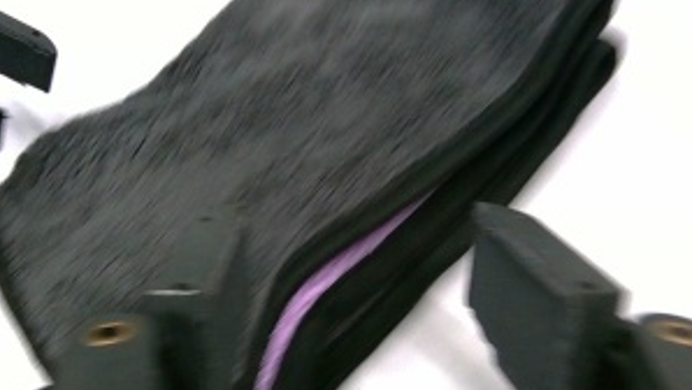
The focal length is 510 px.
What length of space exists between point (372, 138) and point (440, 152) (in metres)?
0.022

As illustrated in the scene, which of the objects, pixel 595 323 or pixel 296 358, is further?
pixel 296 358

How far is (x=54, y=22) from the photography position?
302 mm

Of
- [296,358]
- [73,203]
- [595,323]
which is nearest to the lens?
[595,323]

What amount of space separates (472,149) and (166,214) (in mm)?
98

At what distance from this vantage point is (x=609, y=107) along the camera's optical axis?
168 mm

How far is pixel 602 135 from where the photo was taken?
0.162 meters

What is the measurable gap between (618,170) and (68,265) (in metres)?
0.176

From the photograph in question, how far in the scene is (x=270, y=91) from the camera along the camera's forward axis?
0.180m

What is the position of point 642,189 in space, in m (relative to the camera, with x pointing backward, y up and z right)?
(-0.149, 0.002, 0.084)

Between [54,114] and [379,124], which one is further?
[54,114]

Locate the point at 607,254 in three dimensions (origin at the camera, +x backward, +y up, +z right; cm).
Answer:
(-14.0, -1.6, 7.0)

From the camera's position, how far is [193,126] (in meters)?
0.178

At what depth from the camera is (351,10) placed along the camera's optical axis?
7.81 inches

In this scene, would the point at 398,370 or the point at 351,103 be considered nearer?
the point at 398,370

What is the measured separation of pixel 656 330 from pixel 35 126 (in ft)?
0.874

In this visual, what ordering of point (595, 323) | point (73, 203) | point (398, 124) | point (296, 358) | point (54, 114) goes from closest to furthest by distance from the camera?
point (595, 323) → point (296, 358) → point (398, 124) → point (73, 203) → point (54, 114)

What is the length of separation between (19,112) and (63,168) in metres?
0.103

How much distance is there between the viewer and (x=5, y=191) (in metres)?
0.188

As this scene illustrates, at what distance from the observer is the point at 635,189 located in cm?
14.9

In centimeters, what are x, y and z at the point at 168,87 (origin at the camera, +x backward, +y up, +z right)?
(-19.6, 4.3, -7.0)

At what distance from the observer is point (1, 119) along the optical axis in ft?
0.552

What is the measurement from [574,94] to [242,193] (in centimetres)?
10.6
